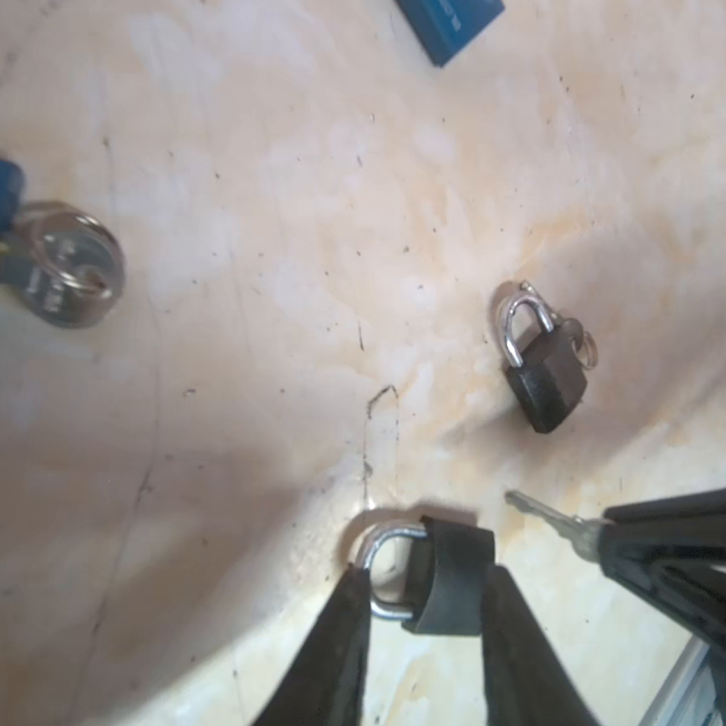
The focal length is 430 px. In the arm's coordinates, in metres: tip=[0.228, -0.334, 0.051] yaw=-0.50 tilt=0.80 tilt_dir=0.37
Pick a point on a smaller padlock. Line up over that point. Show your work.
Smaller padlock: pixel (545, 373)
Where the gripper would land: (342, 546)
Offset right in the picture ≈ 0.077 m
Offset up in the picture ≈ 0.050 m
Picture right, in the arm's axes = (cos(yaw), sin(yaw)) = (cos(-0.50), sin(-0.50)) = (0.878, -0.479)
Picture up, in the arm's axes = (-sin(yaw), cos(yaw)) = (0.479, 0.878)
Move = offset right · picture right + offset up · picture up = 0.077 · (0.878, -0.479) + 0.050 · (0.479, 0.878) = (0.092, 0.007) m
New position = tip + move = (0.228, -0.334) + (0.092, 0.007) = (0.320, -0.327) m
Distance to move = √(0.092² + 0.007²) = 0.092 m
Already lined up (within 0.02 m)? 0.092 ≥ 0.02, so no
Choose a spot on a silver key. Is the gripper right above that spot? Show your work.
Silver key: pixel (578, 530)
Where the gripper would land: (342, 546)
Offset right in the picture ≈ 0.065 m
Offset up in the picture ≈ 0.001 m
Picture right, in the arm's axes = (cos(yaw), sin(yaw)) = (cos(-0.50), sin(-0.50)) = (0.878, -0.479)
Picture up, in the arm's axes = (-sin(yaw), cos(yaw)) = (0.479, 0.878)
Move = offset right · picture right + offset up · picture up = 0.065 · (0.878, -0.479) + 0.001 · (0.479, 0.878) = (0.058, -0.030) m
New position = tip + move = (0.228, -0.334) + (0.058, -0.030) = (0.286, -0.364) m
Distance to move = √(0.058² + (-0.030)²) = 0.065 m
Lined up (within 0.02 m)? 0.065 ≥ 0.02, so no
